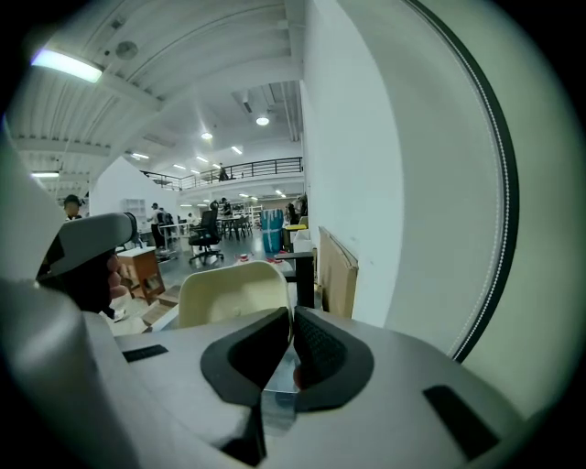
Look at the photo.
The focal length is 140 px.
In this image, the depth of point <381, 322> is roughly 125mm.
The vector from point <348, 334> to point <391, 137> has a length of 162mm.
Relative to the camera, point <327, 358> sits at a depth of 64mm.
